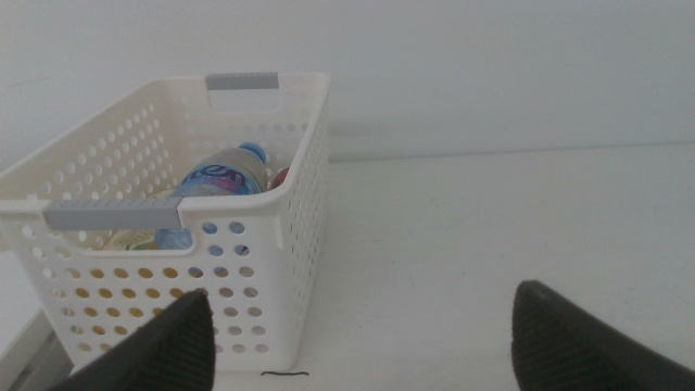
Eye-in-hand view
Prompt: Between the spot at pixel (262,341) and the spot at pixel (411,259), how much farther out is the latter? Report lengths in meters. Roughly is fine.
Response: 0.13 m

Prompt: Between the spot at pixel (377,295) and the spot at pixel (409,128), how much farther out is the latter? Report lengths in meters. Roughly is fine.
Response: 0.23 m

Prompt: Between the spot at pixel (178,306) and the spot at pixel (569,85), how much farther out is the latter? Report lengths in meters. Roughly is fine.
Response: 0.50 m

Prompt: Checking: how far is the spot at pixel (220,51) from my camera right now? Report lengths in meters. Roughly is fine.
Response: 0.58 m

